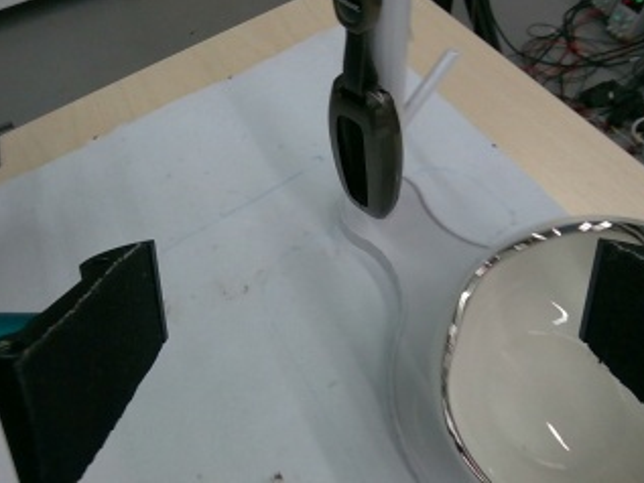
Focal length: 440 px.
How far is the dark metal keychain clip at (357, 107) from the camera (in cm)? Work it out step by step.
Actual size ≈ 3.2 cm
Opposite edges: (330, 107), (395, 107)
Size in pixels = 395 - 330 = 65 px
Depth = focal length × actual size / size in pixels = 440 × 3.2 / 65 = 21.7 cm
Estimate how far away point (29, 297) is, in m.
0.306
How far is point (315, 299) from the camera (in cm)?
28.5
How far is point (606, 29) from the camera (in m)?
1.298
